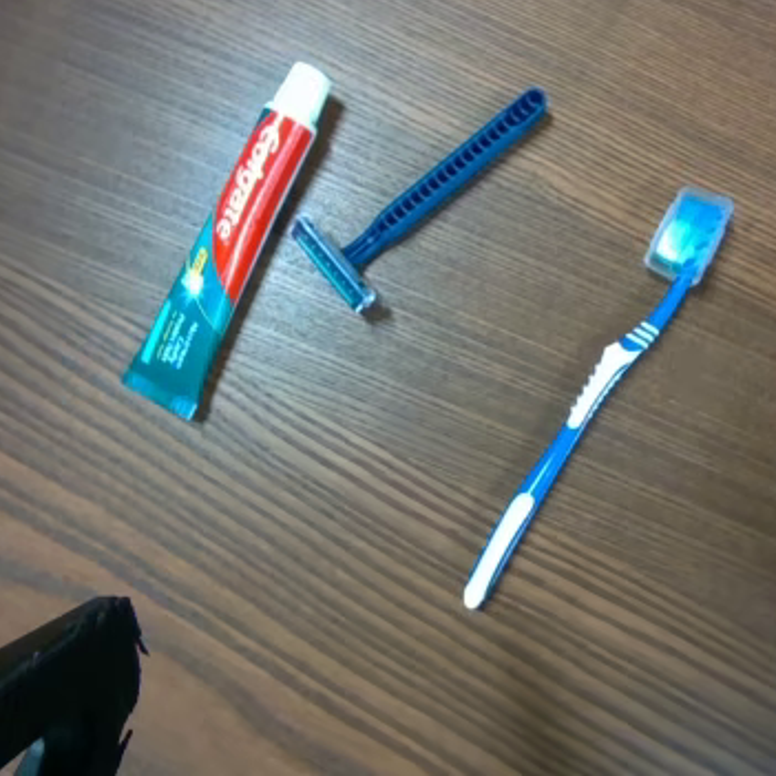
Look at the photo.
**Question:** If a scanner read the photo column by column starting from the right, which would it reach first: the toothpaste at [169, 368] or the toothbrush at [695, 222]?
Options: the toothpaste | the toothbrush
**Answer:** the toothbrush

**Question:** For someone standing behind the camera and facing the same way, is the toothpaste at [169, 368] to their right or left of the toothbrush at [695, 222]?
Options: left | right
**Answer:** left

